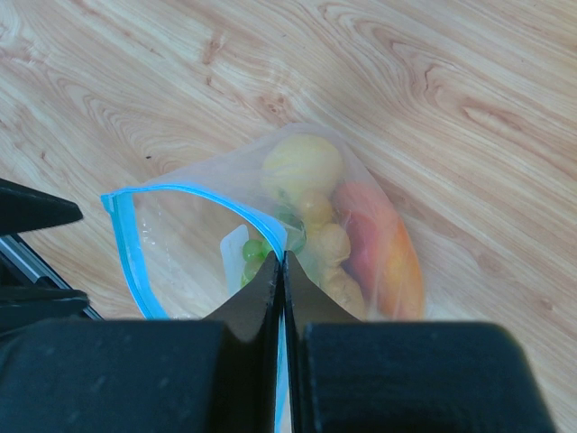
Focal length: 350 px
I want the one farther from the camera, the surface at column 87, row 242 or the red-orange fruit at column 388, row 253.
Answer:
The surface at column 87, row 242
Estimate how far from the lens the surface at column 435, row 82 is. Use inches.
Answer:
11.5 inches
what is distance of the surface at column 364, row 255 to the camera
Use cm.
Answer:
28.4 centimeters
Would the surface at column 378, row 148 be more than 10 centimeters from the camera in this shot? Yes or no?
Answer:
Yes
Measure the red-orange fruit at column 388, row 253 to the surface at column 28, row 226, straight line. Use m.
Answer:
0.241 meters
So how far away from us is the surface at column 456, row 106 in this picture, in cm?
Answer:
28.7 centimeters
